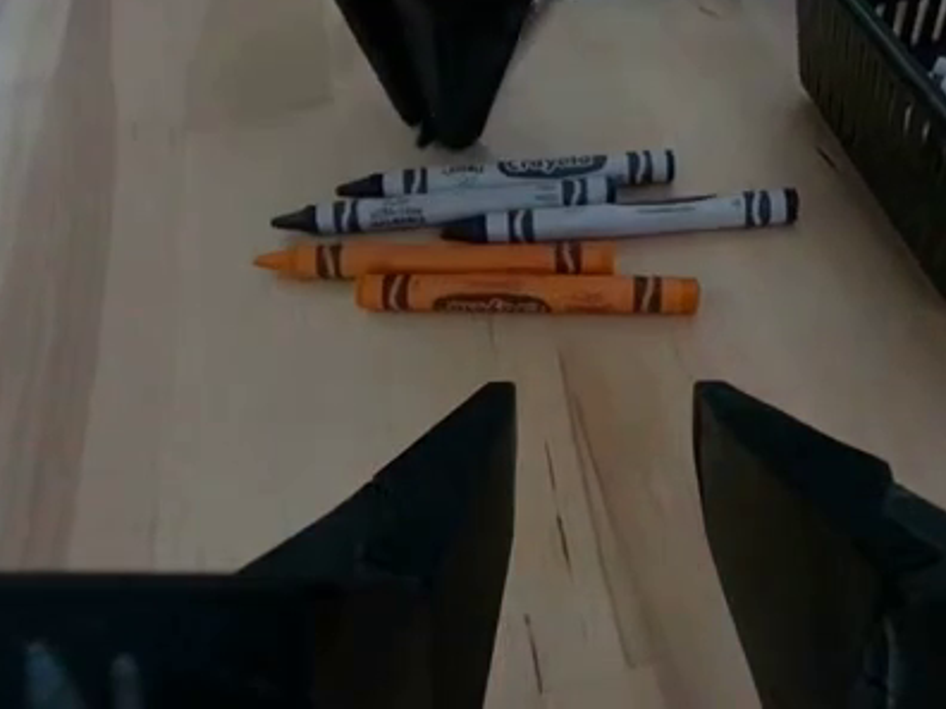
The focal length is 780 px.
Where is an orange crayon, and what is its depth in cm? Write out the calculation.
Position in the image: (397, 292)
Opposite edges: (357, 294), (698, 294)
Size in the image = 698 − 357 = 341 px
True size ≈ 8.3 cm
Distance = focal length × true size / size in the image = 780 × 8.3 / 341 = 19.0 cm
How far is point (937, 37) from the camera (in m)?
0.225
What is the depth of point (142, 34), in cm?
27.2
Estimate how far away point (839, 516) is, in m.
0.067
